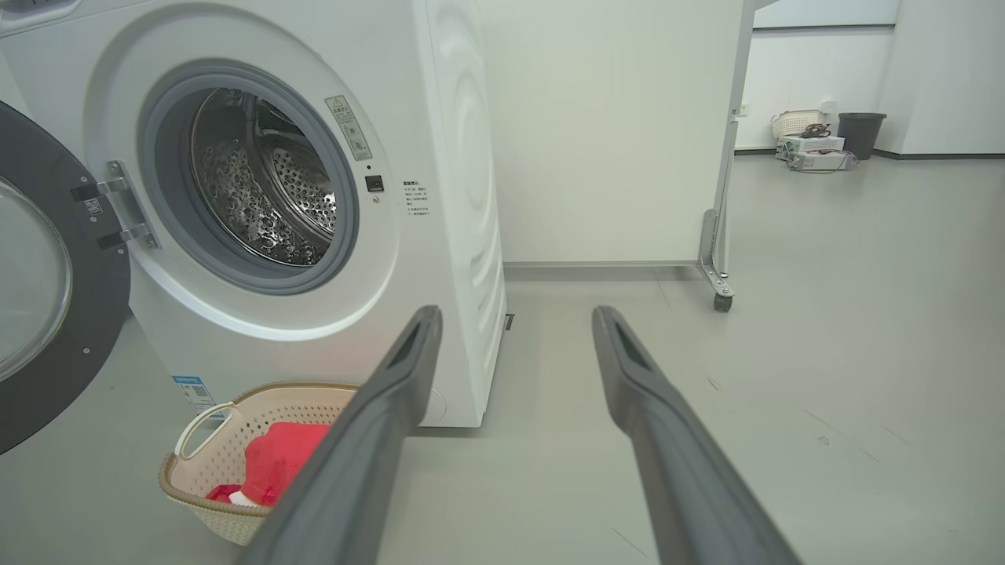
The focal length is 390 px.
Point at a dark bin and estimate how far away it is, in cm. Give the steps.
Position in the image: (860, 135)
Opposite edges: (838, 134), (877, 136)
Apparent size = √((877 − 838)² + (136 − 134)²) = 39 px
Actual size ≈ 27.8 cm
Distance from the camera = focal length × actual size / apparent size = 390 × 27.8 / 39 = 278.0 cm
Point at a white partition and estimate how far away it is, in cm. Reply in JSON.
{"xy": [612, 133], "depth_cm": 100.0}
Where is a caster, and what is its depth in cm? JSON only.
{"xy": [723, 303], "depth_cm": 101.4}
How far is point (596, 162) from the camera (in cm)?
103.9
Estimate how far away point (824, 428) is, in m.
0.657
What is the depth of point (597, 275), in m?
1.316
